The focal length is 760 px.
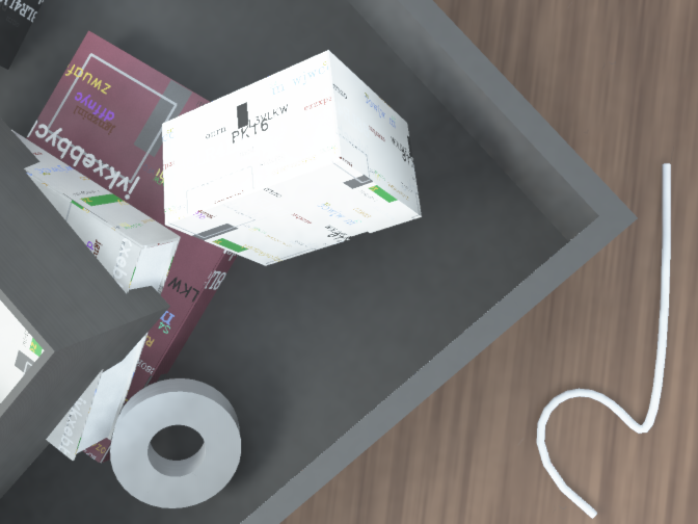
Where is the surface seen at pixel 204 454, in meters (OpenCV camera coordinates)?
(-0.083, 0.110, 0.435)

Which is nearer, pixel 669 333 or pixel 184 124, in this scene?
pixel 184 124

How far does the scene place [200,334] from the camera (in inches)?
18.28

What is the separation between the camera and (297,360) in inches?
17.82

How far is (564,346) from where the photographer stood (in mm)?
429

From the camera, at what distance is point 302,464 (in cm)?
44.8

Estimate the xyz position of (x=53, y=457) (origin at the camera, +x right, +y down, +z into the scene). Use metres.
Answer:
(-0.185, 0.122, 0.476)

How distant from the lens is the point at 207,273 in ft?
1.451

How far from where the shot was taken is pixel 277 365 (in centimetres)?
45.4

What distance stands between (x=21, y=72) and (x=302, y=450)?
0.998 feet

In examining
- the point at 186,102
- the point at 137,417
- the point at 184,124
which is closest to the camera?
the point at 184,124

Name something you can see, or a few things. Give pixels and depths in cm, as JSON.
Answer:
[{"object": "box", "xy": [290, 164], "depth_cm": 32.5}]

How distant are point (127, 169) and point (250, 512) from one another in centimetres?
21.7

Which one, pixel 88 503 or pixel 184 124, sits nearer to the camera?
pixel 184 124

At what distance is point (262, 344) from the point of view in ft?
1.499

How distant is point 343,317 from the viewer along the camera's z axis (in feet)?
1.474

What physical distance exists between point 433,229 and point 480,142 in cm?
5.6

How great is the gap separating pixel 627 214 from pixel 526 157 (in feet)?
0.197
